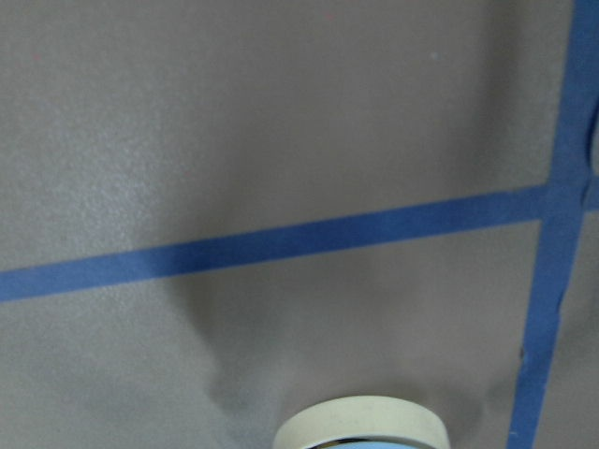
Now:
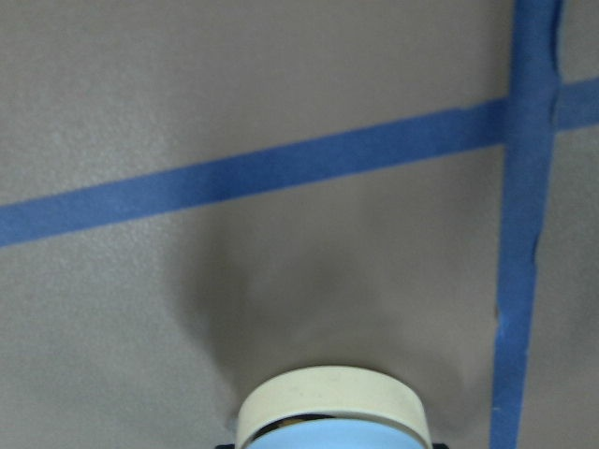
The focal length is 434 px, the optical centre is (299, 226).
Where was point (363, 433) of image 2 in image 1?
out of view
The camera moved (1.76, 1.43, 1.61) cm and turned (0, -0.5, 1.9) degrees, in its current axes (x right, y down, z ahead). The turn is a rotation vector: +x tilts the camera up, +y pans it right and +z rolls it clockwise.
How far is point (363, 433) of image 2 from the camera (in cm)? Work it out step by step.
In image 1: out of view, so can't triangulate
Estimated depth ~ 12.8 cm
